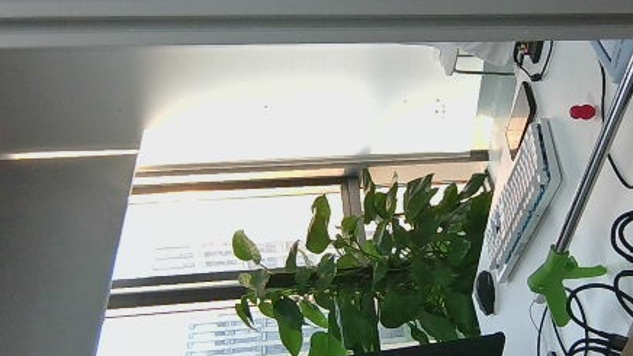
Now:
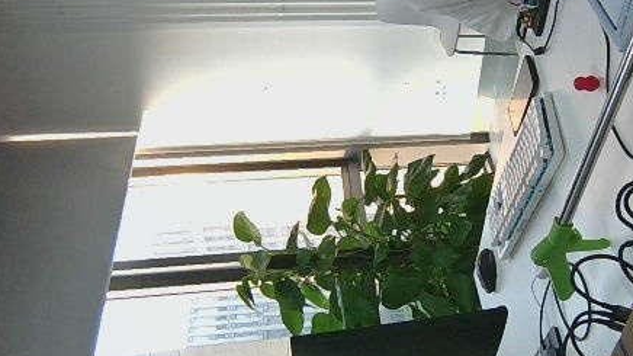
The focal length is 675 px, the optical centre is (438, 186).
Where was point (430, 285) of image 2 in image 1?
[429, 304]
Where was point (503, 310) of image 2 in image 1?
[500, 336]
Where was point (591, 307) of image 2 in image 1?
[588, 335]
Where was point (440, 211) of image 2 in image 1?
[439, 230]
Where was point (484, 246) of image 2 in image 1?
[482, 267]
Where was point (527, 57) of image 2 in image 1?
[524, 83]
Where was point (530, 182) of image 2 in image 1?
[527, 207]
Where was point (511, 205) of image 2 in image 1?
[509, 229]
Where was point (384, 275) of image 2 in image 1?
[383, 294]
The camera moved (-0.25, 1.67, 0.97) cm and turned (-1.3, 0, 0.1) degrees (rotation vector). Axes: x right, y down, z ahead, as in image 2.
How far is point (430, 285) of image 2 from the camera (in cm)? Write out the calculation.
In image 1: (429, 304)
Lens distortion: small
Corrected for the turn = (429, 304) rotated by (1.3, 0, -0.1) degrees = (429, 288)
Shift in y = 288 - 285 = 3 px, too small to triangulate
Estimated depth ≈ 305.0 cm
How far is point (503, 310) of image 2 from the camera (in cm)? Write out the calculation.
In image 1: (500, 336)
Lens distortion: small
Corrected for the turn = (500, 336) rotated by (1.3, 0, -0.1) degrees = (500, 320)
Shift in y = 320 - 310 = 10 px
Pixels from centre = 320 - 186 = 134 px
Depth = (focal length × move down - pixels from centre × move ahead) / shift = (675 × 1.67 - 134 × 0.97) / 10 = (1127.25 - 129.98) / 10 = 997.27 / 10 = 99.7 cm
